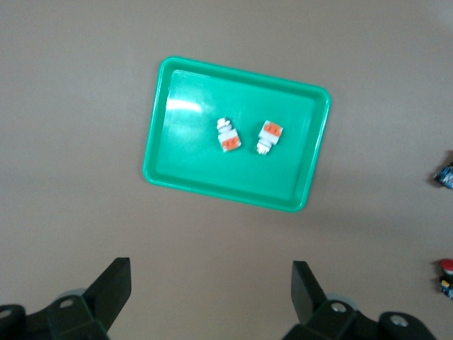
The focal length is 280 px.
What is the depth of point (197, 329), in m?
0.623
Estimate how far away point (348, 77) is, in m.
0.546
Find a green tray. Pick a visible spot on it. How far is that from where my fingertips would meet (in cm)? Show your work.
Where the fingertips would meet: at (211, 276), depth ≈ 16.4 cm
Green tray: at (197, 92), depth ≈ 55.2 cm
Forward = object depth - fingertip depth = 55.2 - 16.4 = 38.8 cm
Right of the fingertips ≈ -5.3 cm
Down from the fingertips ≈ -22.4 cm
Distance = √(forward² + right² + down²) = √(38.8² + (-5.3)² + (-22.4)²) = 45.1 cm
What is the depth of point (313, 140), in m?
0.549
